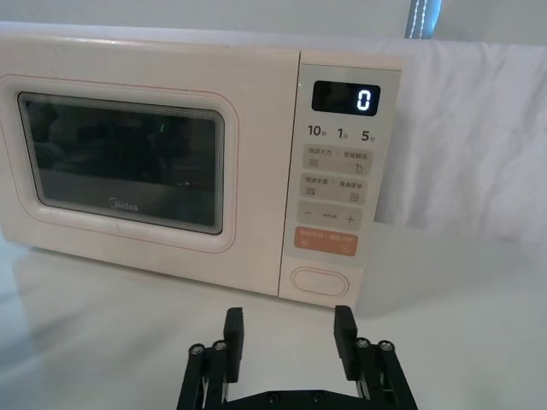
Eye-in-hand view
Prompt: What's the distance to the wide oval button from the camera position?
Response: 13.2 in

